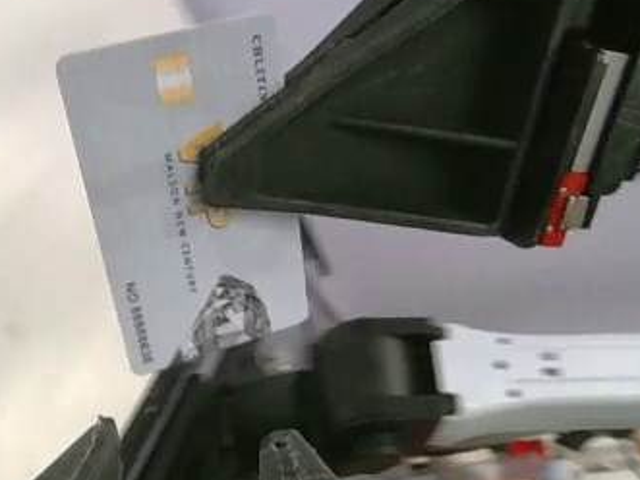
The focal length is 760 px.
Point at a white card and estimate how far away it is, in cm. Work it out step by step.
Pixel: (207, 279)
Opposite edges: (162, 36), (232, 343)
Size in pixels = √((232 - 162)² + (343 - 36)²) = 315 px
True size ≈ 8.2 cm
Distance from the camera = focal length · true size / size in pixels = 760 · 8.2 / 315 = 19.8 cm
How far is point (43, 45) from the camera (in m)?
0.440
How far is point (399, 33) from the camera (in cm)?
17.6
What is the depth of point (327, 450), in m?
0.450
